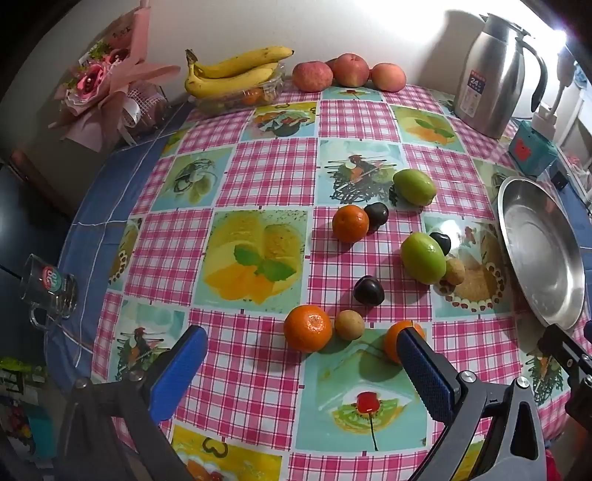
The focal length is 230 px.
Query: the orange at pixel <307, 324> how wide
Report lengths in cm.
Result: 4 cm
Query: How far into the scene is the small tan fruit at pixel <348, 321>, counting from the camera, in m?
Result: 0.18 m
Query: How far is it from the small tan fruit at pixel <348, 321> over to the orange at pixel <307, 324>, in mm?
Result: 35 mm
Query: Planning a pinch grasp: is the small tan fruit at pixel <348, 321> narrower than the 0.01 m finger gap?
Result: Nope
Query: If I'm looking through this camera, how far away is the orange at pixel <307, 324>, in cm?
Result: 17 cm
